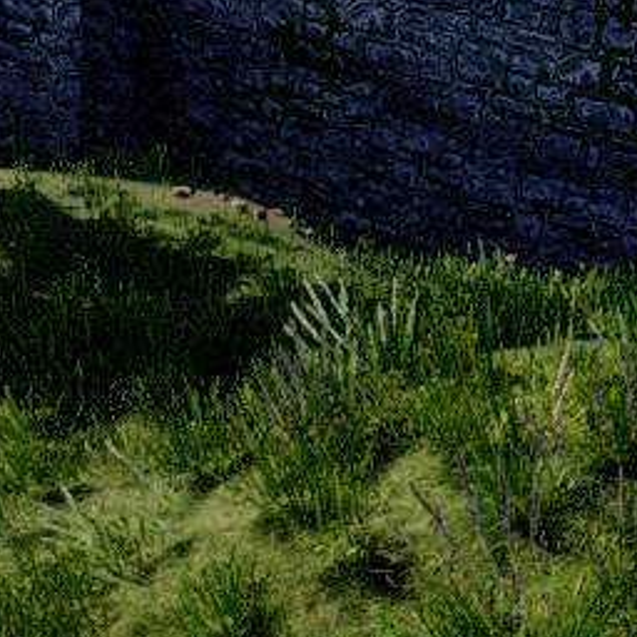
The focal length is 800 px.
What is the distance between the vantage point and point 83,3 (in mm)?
20232

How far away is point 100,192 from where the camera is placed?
1477 cm

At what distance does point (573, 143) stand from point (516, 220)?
6.51 feet

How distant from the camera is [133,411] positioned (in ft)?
27.2

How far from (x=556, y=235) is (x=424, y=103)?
14.2 feet

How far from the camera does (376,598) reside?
4097 millimetres

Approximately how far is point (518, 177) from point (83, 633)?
1528 cm

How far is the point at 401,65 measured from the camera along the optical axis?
63.5ft

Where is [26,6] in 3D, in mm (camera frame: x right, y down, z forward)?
(-5497, -5772, 18234)

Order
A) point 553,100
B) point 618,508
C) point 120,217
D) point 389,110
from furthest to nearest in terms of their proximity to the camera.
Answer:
point 389,110
point 553,100
point 120,217
point 618,508

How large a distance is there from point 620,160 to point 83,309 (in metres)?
11.8

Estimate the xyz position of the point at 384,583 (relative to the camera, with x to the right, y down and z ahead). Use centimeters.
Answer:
(36, 144, 416)

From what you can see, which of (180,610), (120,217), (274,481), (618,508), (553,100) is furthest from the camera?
(553,100)

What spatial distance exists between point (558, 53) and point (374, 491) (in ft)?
49.8

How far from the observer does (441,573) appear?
4.06m

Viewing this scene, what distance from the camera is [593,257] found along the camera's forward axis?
17206mm

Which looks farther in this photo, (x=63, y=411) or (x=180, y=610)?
(x=63, y=411)

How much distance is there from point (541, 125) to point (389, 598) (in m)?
15.7

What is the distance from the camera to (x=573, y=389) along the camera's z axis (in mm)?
5292

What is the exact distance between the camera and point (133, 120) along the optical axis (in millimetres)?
22073

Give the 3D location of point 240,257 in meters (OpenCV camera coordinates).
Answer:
(-1.15, -0.84, 13.35)

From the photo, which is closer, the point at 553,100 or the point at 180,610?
the point at 180,610

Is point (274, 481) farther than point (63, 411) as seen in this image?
No
